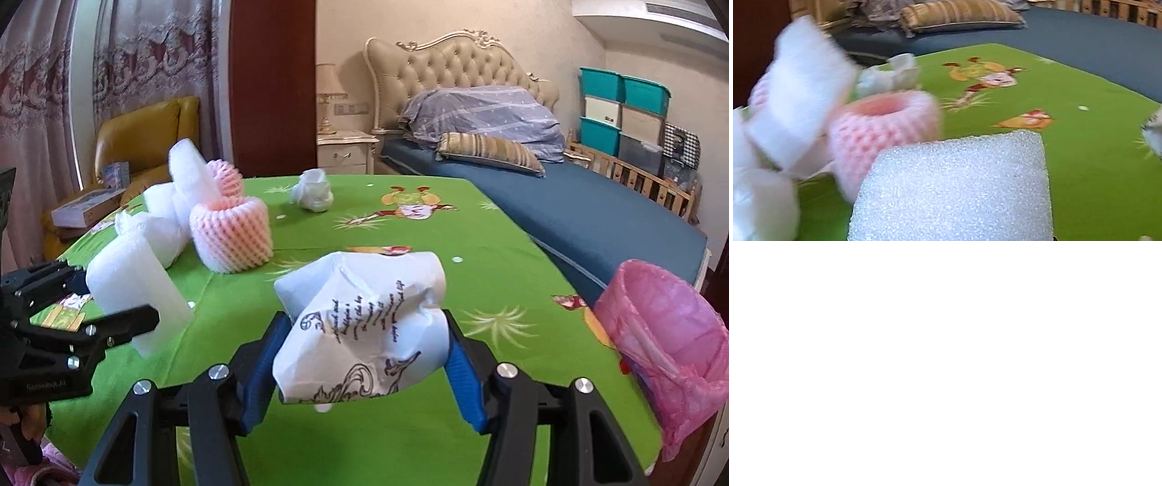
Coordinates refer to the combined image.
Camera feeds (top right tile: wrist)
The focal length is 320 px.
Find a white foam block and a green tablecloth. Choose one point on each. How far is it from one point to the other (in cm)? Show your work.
White foam block: at (955, 228), depth ≈ 9.2 cm
Green tablecloth: at (1088, 187), depth ≈ 23.8 cm
Gap in the image plane ≈ 10.2 cm
Depth gap = 23.8 - 9.2 = 14.6 cm
Distance = √(gap in the image plane² + depth gap²) = √(10.2² + 14.6²) = 17.8 cm
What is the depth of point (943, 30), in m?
1.322
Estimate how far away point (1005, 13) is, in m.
1.371
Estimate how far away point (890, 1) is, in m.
1.507
